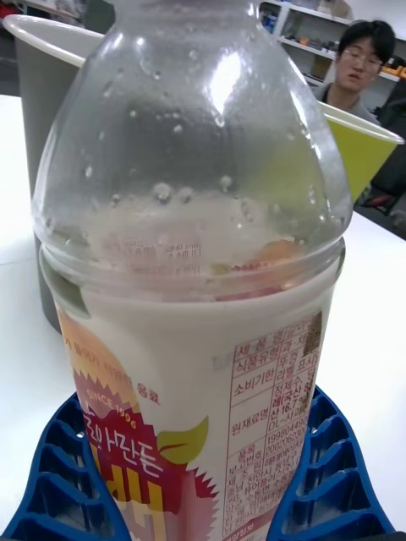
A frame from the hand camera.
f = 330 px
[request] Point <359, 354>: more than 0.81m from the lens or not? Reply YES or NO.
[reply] NO
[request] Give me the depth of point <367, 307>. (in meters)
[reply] 0.506m
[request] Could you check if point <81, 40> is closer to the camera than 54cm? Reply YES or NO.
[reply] YES
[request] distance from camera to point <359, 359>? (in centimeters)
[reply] 40.0cm
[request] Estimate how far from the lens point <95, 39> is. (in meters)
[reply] 0.267m
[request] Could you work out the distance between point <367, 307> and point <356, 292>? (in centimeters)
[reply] 3.5cm
